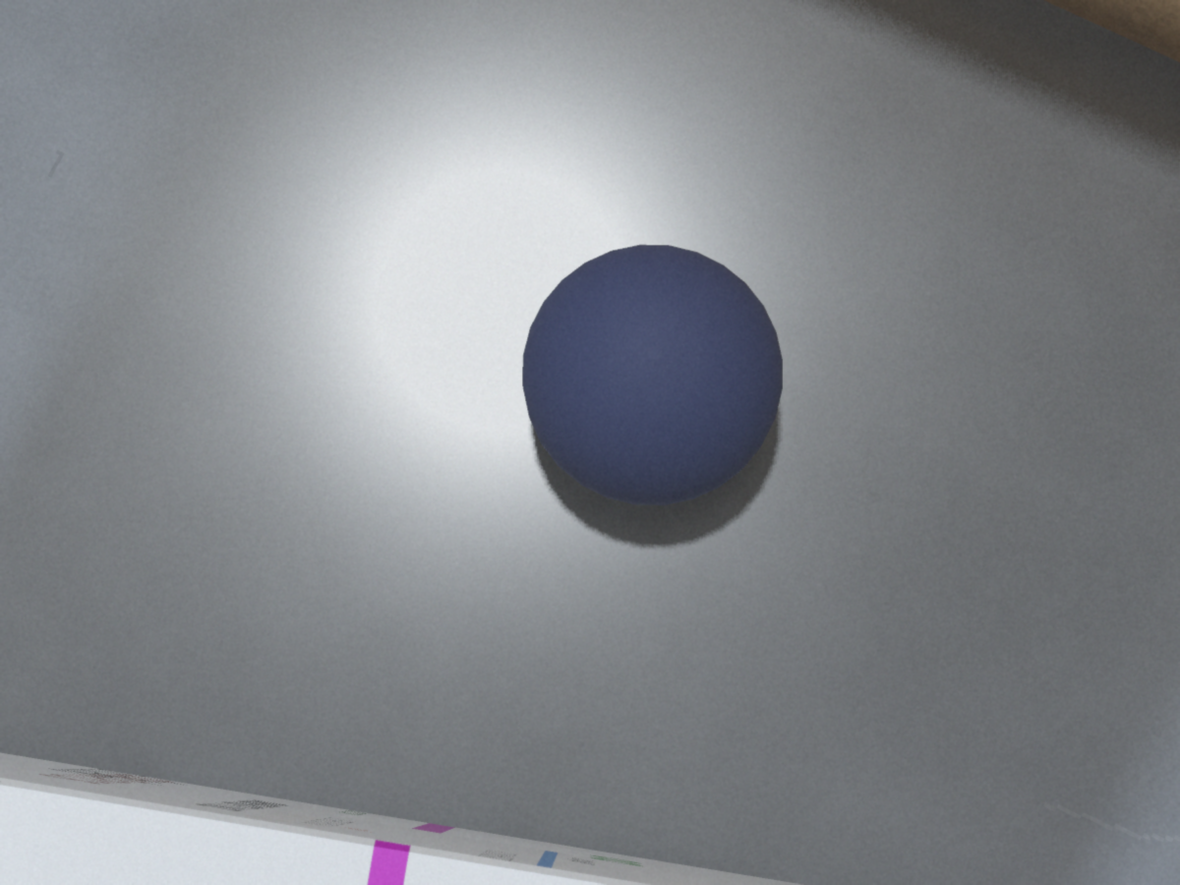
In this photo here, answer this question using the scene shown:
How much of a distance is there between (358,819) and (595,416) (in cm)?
6.7

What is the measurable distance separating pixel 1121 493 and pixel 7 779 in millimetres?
187

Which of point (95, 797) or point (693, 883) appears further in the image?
point (693, 883)

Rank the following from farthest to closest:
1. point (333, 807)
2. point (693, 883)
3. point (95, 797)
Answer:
1. point (333, 807)
2. point (693, 883)
3. point (95, 797)

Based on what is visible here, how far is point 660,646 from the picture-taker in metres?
0.38

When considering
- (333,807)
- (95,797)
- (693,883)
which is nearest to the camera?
(95,797)

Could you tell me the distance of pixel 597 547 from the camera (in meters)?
0.39

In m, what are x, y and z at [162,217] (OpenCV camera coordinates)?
(-0.069, -0.036, 0.394)

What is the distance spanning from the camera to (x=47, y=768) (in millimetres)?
345

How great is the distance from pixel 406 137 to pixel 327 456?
54 millimetres

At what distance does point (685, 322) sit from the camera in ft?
1.15

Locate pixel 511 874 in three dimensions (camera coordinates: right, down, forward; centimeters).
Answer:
(-0.9, 5.1, 28.4)

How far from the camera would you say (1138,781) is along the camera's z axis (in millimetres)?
381

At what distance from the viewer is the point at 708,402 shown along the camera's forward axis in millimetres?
352

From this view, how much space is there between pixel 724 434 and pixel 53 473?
0.11 m

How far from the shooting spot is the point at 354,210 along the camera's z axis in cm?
39.4

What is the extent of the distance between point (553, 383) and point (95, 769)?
9.5 centimetres

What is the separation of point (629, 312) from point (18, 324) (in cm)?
10.6

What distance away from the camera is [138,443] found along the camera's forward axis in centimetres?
38.9

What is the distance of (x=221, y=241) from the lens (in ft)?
1.29

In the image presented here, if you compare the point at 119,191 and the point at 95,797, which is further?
the point at 119,191

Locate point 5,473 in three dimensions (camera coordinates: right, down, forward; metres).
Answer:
(-0.094, 0.005, 0.388)

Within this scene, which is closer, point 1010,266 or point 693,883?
point 693,883
